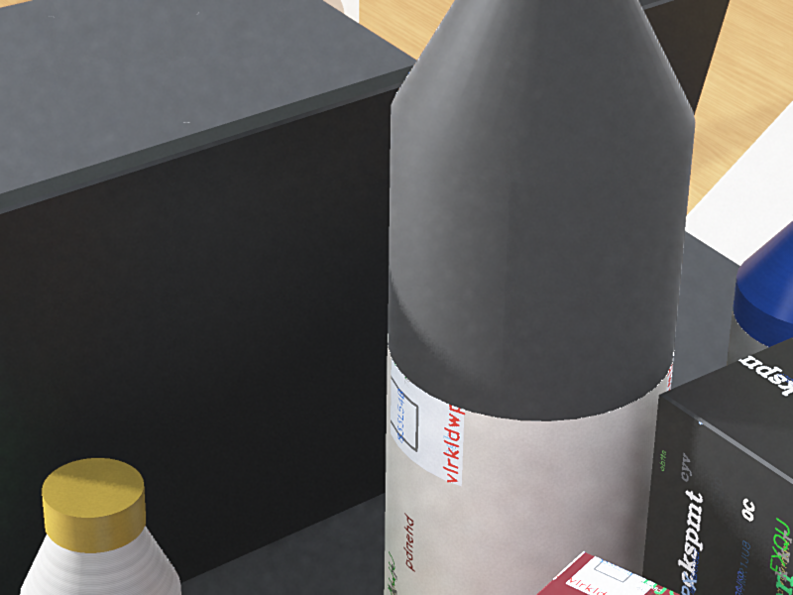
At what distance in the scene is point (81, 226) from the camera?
0.634m

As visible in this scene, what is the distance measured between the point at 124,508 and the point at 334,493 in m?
0.208

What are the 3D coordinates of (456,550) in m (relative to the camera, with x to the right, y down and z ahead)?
(0.018, 0.077, 0.645)

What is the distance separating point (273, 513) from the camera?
2.626ft

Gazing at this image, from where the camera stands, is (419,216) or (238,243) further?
(238,243)

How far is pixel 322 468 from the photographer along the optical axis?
2.632ft

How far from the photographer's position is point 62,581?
0.626 meters

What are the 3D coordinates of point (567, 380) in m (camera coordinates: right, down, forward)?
(0.049, 0.024, 0.607)

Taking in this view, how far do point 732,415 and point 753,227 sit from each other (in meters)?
1.189

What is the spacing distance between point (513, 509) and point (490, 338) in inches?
2.32

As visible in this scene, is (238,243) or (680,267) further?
(238,243)

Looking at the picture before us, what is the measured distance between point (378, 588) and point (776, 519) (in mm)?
241

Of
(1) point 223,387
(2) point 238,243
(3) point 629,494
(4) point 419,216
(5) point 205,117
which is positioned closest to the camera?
(4) point 419,216

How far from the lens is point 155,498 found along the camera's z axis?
2.449 ft

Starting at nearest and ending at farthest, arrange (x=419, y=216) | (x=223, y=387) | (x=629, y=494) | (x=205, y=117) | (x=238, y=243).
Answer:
(x=419, y=216)
(x=629, y=494)
(x=238, y=243)
(x=223, y=387)
(x=205, y=117)

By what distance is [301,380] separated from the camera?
29.79 inches

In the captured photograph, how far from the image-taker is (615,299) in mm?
598

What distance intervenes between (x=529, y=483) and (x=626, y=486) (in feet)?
0.109

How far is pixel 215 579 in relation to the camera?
0.795 meters

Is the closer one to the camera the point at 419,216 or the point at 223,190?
the point at 419,216

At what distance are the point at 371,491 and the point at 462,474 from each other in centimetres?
20.9

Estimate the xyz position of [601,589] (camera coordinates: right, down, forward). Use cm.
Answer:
(5.2, 7.4, 53.8)

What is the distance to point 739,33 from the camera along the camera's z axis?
3257mm
